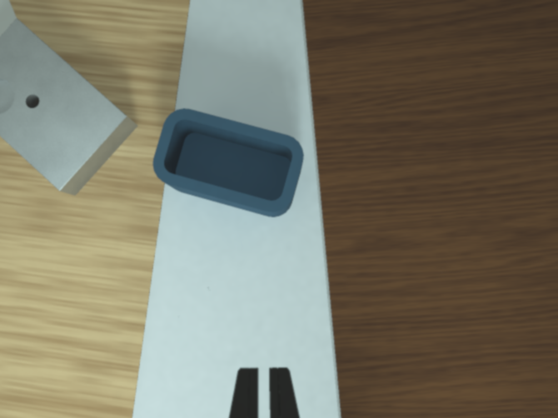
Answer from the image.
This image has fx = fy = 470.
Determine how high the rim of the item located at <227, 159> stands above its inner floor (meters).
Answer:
around 0.036 m
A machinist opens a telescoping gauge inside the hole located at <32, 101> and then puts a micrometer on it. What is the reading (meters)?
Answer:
around 0.011 m
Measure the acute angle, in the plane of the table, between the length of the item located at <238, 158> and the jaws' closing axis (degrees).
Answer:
around 16 deg
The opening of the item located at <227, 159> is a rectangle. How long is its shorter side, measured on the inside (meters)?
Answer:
around 0.039 m
